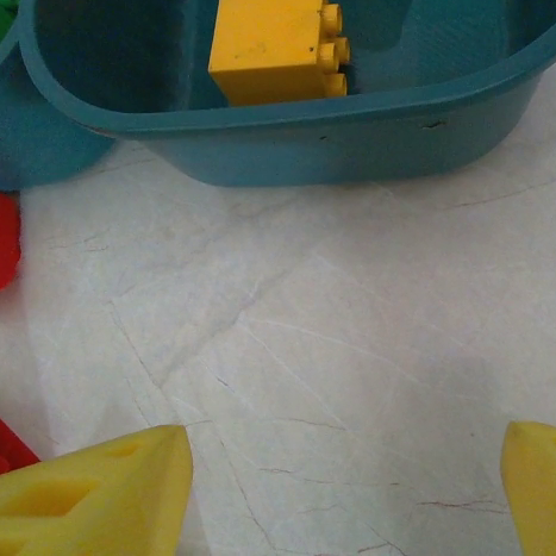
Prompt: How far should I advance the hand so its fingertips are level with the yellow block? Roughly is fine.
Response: approx. 105 millimeters

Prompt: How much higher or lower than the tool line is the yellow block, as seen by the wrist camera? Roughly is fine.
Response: 72 millimeters up

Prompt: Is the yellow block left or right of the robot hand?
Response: left

